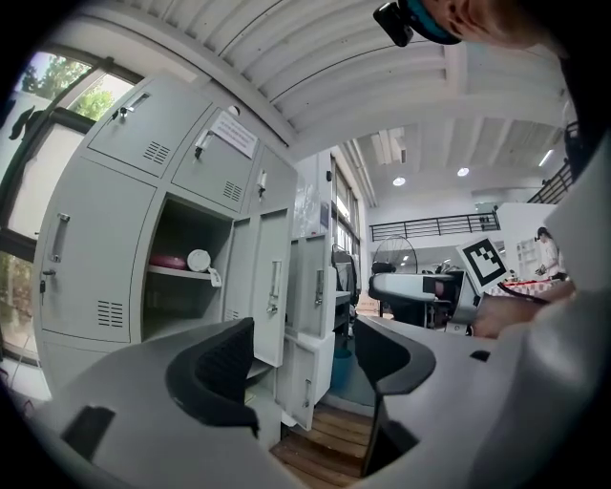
**Question:** How far is the open doors at [269, 287] from where the picture was taken?
**Answer:** Around 0.36 m.

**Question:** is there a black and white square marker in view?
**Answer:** Yes, there's one on the right side of the image.

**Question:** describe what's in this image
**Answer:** A fisheye view past two dark-padded gripper jaws shows grey metal lockers on the left, some with doors open, and a bright high-ceilinged workspace on the right.

**Question:** When you look at this photo, can you tell me which of the two, pixel [412, 314] or pixel [225, 287], is positioned farther away from the camera that took it?
**Answer:** My answer is pixel [225, 287].

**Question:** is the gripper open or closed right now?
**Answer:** It's open.

